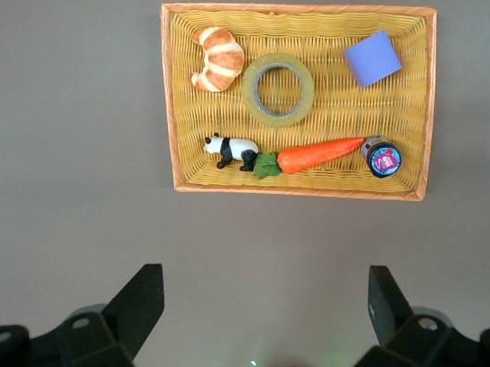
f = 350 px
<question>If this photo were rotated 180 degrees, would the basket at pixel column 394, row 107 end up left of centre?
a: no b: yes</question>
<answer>b</answer>
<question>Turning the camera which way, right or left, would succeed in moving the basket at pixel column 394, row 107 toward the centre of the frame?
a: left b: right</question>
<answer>b</answer>
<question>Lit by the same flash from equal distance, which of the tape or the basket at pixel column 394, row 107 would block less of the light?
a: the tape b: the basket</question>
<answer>a</answer>
